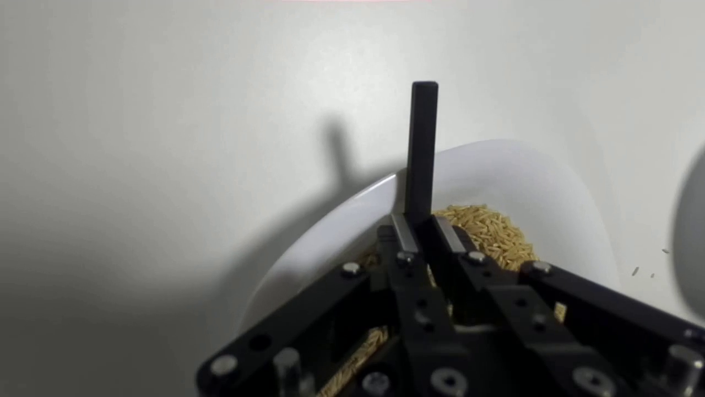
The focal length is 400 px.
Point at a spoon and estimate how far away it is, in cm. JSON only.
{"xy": [423, 138], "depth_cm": 15.5}
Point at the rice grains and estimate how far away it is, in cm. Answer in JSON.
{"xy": [495, 234], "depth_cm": 20.8}
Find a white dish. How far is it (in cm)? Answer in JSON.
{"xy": [573, 220], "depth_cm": 21.8}
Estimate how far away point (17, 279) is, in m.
0.159
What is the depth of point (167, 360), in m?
0.182
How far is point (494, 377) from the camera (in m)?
0.084
